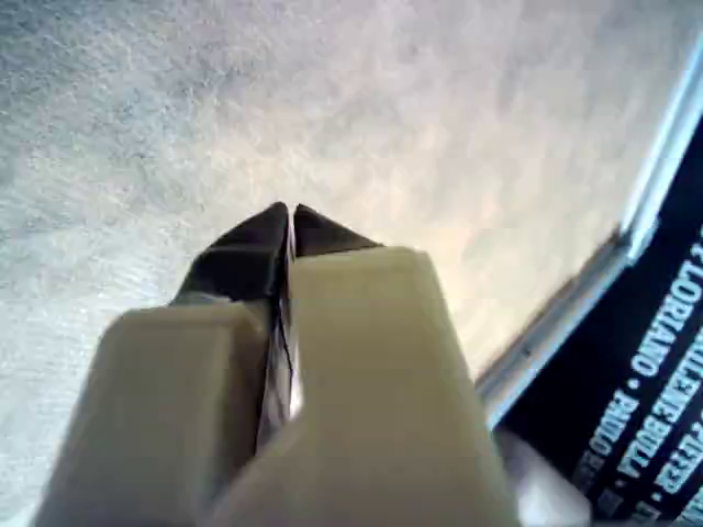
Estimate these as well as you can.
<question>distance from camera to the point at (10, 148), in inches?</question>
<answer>About 3.5 in.</answer>
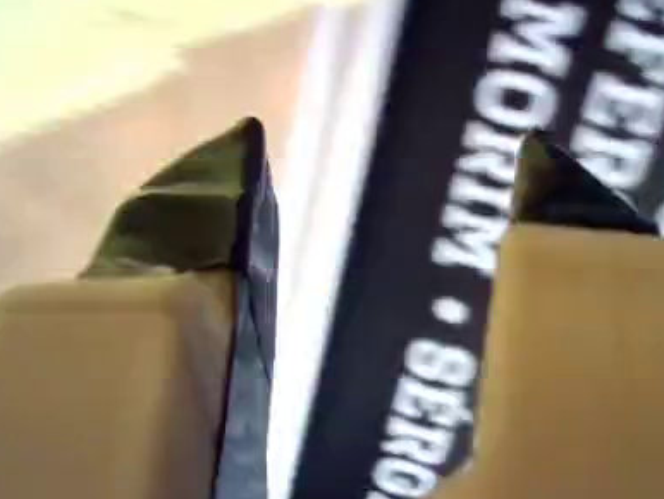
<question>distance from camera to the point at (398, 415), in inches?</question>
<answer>About 17.1 in.</answer>
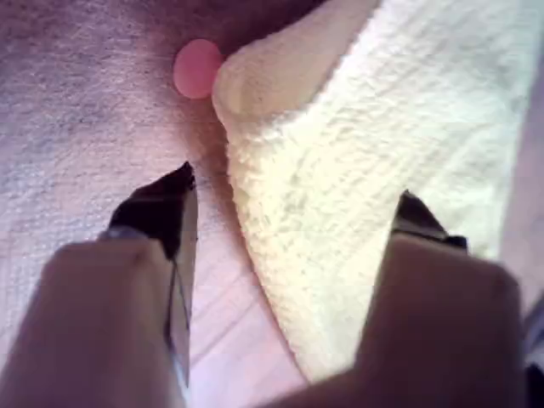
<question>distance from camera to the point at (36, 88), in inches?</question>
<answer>About 2.8 in.</answer>
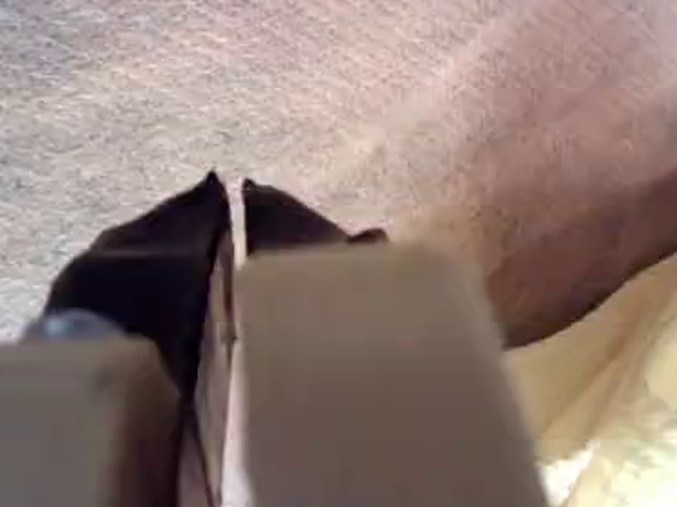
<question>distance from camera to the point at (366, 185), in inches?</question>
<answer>About 4.4 in.</answer>
